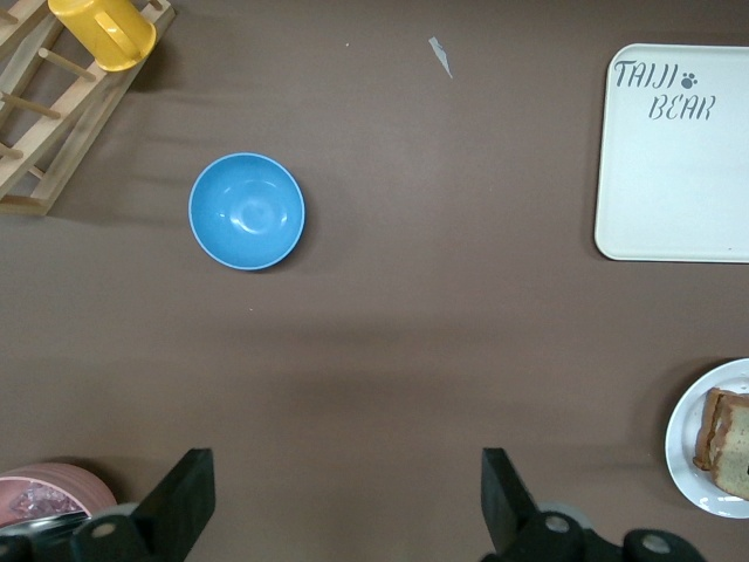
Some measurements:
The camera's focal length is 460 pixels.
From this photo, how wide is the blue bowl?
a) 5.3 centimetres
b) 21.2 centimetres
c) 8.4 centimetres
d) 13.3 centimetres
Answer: d
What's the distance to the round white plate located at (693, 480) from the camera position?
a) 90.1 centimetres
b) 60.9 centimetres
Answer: b
